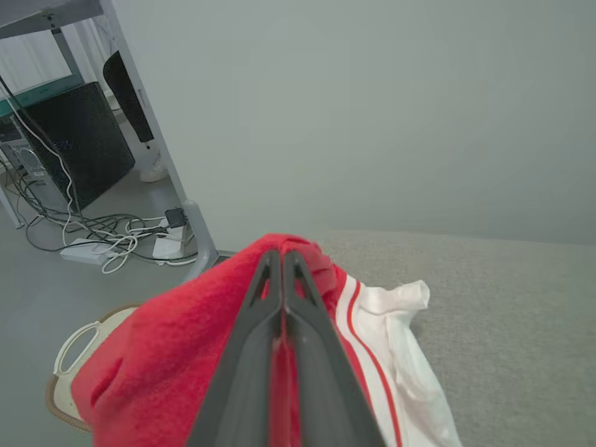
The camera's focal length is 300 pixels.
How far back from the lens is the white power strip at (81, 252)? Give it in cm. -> Roughly 93.6cm from the viewpoint.
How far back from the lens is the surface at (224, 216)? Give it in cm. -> Maybe 76.6cm.
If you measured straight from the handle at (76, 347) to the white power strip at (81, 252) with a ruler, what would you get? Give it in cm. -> The distance is about 50.6cm.
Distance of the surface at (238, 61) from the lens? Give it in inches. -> 21.0in or so.
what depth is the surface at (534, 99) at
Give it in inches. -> It's 17.5in away.
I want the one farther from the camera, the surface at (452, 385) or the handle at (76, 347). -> The handle at (76, 347) is the more distant one.
